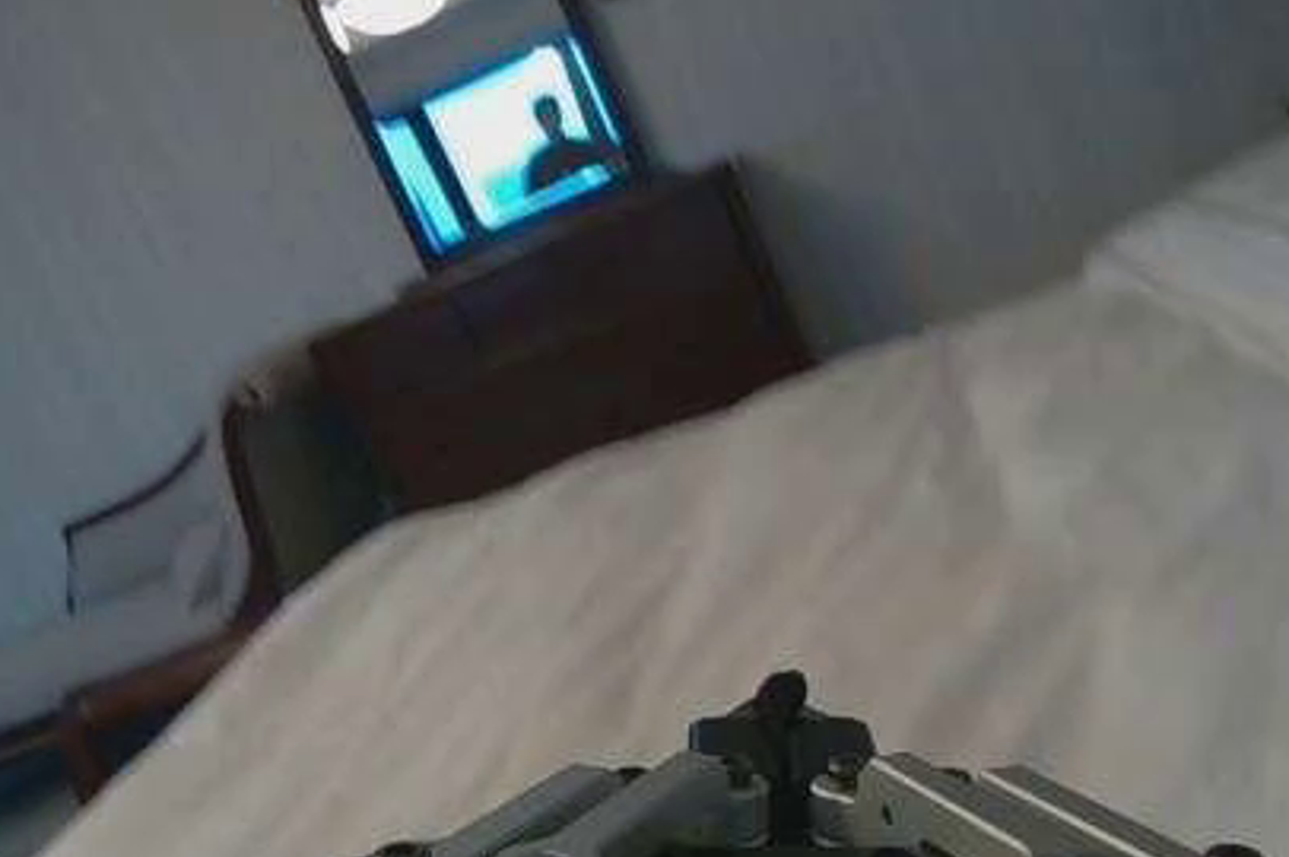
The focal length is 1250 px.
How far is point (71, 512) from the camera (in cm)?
380.7
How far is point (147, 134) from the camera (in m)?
3.488
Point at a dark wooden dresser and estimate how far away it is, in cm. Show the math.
Pixel: (633, 315)
Opposite edges: (358, 423), (768, 260)
Size in pixels = √((768 − 358)² + (423 − 260)²) = 441 px
Physical size ≈ 111.4 cm
Depth = focal length × physical size ÷ size in pixels = 1250 × 111.4 ÷ 441 = 315.8 cm
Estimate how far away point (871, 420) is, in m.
1.261
